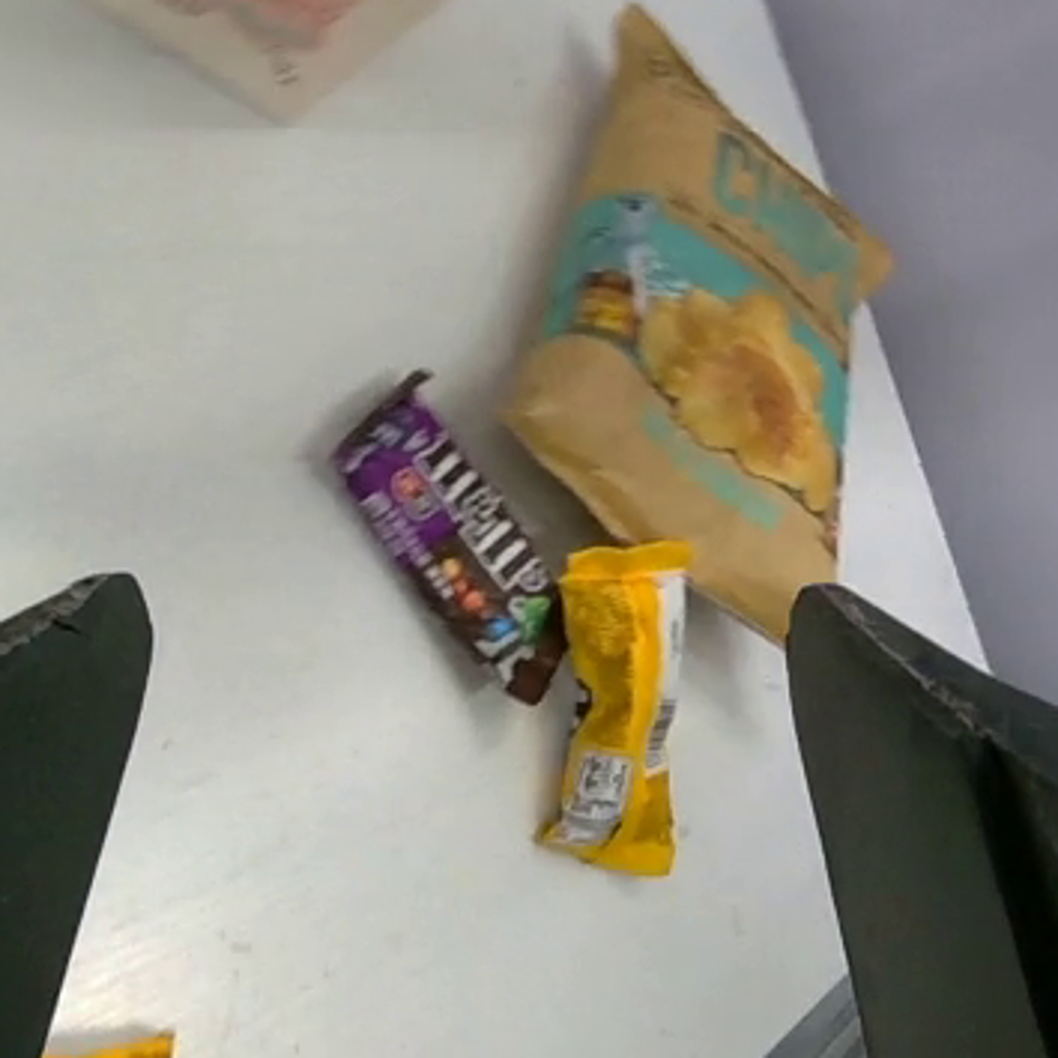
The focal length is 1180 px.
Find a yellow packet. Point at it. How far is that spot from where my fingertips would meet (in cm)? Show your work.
Where the fingertips would meet: pixel (461, 607), depth ≈ 14.9 cm
Yellow packet: pixel (623, 596), depth ≈ 45.3 cm
Forward = object depth - fingertip depth = 45.3 - 14.9 = 30.4 cm
Right of the fingertips ≈ 5.1 cm
Down from the fingertips ≈ 3.0 cm
Distance = √(forward² + right² + down²) = √(30.4² + 5.1² + 3.0²) = 31.0 cm
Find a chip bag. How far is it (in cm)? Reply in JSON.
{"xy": [682, 390], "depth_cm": 49.6}
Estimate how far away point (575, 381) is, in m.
0.457
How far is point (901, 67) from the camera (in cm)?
77.1
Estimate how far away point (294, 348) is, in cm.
43.1
